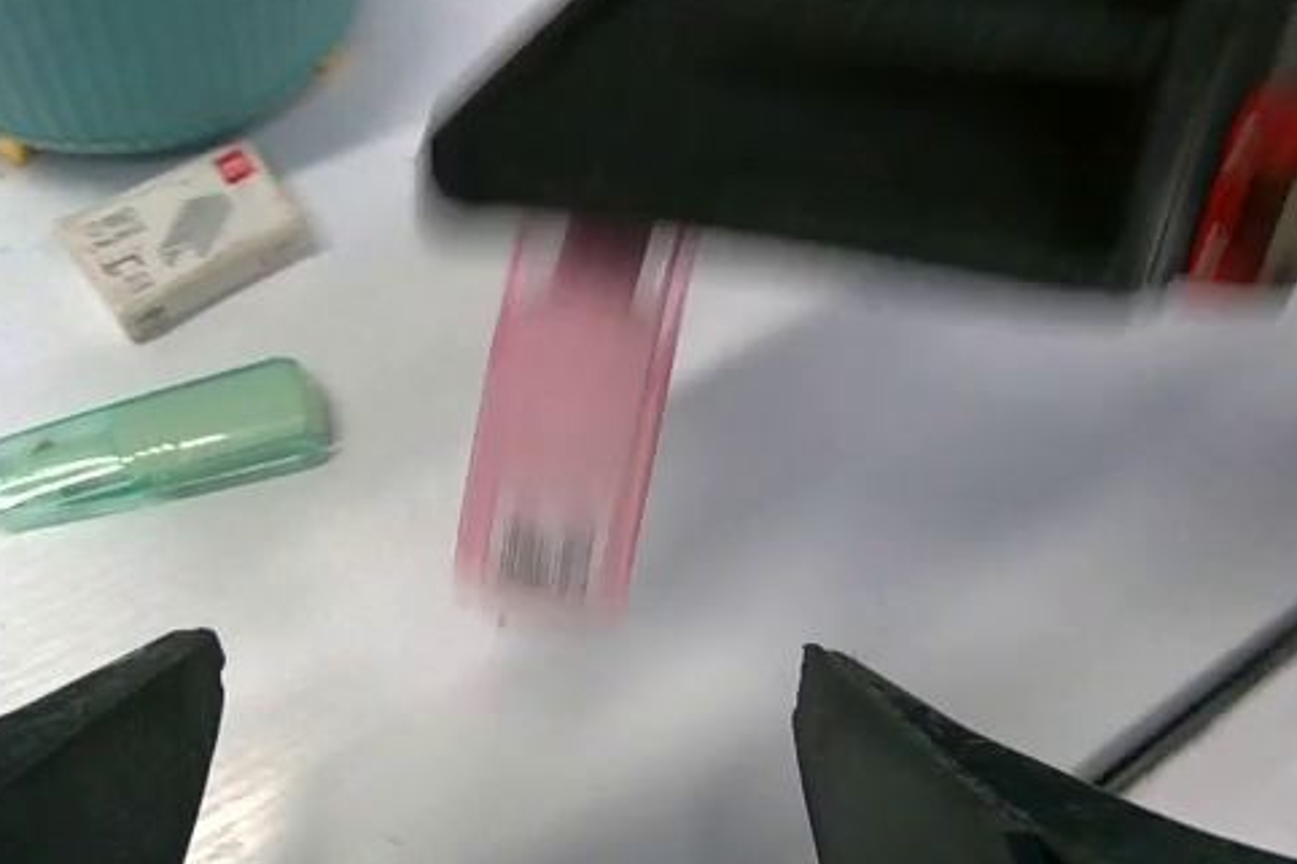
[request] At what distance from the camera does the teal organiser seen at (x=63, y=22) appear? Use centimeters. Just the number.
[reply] 22
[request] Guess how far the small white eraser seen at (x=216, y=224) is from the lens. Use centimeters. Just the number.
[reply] 27
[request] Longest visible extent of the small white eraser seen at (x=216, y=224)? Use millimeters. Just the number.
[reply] 54
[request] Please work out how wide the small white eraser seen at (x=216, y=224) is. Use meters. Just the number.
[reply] 0.03
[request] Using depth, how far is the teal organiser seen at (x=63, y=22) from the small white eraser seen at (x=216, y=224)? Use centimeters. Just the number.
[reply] 6
